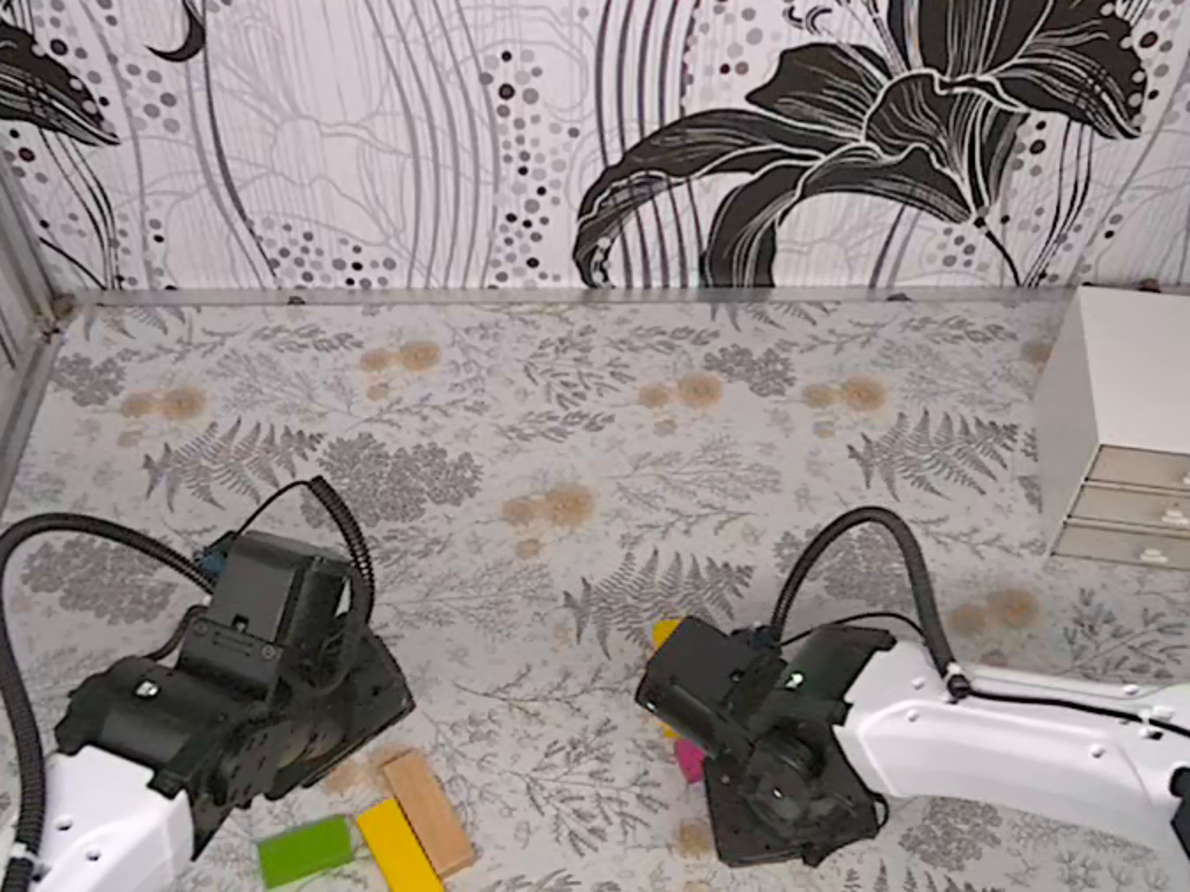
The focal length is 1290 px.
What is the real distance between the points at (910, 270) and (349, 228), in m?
0.543
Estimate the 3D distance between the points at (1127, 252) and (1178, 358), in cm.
27.8
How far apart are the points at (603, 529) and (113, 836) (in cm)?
59.7
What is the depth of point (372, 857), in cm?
88.7
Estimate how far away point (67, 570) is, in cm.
104.5
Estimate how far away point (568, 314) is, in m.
1.228
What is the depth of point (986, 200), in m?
1.202
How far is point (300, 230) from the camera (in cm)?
122.2
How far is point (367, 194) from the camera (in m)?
1.186
